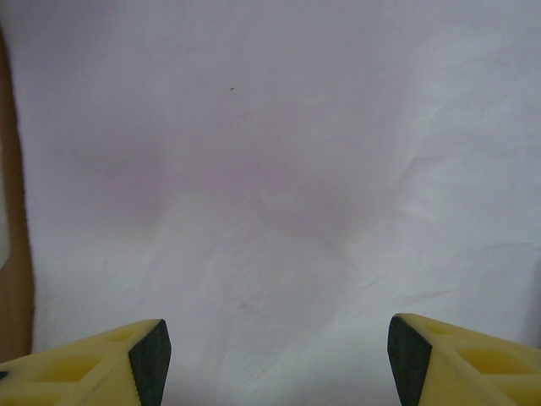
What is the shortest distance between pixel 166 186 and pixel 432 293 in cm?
10.6

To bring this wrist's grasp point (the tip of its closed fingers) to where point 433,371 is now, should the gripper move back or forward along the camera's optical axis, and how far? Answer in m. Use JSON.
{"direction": "back", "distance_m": 0.024}

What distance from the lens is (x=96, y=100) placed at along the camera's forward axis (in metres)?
0.118

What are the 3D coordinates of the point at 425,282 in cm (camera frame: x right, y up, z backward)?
(5.7, -3.0, -12.2)

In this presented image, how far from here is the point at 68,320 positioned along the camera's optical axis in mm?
131

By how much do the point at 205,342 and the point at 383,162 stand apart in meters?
0.095

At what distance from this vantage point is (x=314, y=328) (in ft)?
0.413

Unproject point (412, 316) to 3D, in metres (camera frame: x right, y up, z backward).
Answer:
(0.038, -0.030, -0.088)

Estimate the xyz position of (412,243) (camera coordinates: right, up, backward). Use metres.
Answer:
(0.051, -0.014, -0.120)

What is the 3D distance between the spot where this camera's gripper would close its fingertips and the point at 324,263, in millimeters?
37

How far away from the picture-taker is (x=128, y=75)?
0.381 feet

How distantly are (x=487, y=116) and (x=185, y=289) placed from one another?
0.125 meters

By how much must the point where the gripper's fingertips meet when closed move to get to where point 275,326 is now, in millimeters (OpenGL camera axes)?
(-1, -11, -33)

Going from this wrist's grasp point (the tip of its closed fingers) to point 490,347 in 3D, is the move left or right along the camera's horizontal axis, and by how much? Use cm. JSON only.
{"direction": "right", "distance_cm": 4.5}

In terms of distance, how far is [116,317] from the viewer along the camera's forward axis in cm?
13.0

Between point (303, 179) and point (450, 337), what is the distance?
0.214 feet

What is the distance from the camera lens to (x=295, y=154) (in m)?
0.117

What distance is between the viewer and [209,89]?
0.115m

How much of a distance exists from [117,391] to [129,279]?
0.066m

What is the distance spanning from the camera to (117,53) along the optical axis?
11.5 centimetres

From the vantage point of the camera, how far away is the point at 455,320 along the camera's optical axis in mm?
124
